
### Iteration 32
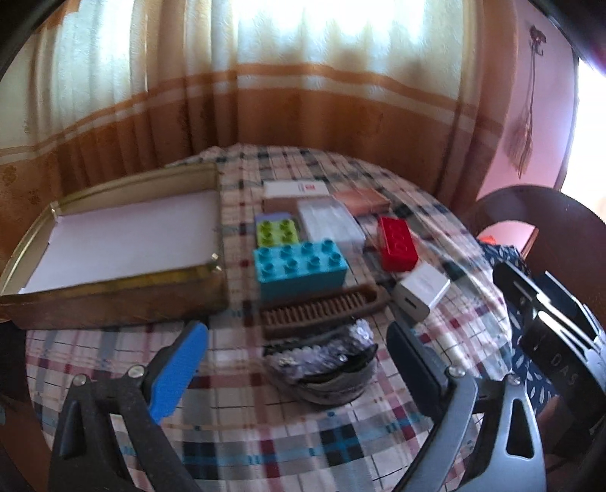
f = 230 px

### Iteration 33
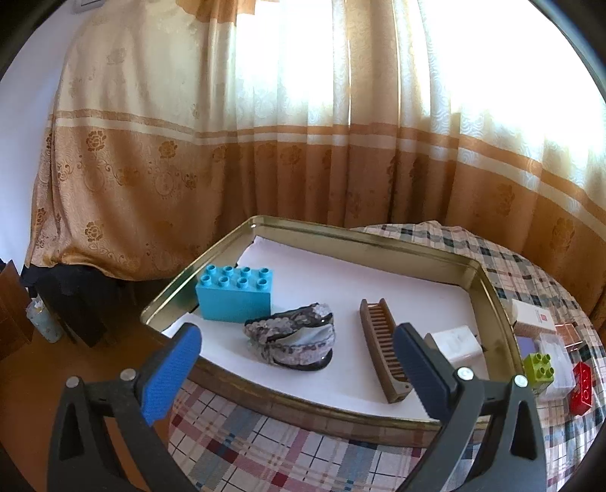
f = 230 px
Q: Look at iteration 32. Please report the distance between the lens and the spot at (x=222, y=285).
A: The camera is 159 mm from the spot at (x=222, y=285).
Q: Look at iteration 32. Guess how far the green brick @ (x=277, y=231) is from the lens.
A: Roughly 186 mm from the viewpoint.
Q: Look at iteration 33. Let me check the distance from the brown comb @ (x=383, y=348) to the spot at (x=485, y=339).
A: 119 mm
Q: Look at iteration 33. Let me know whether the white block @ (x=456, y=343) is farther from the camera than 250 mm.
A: no
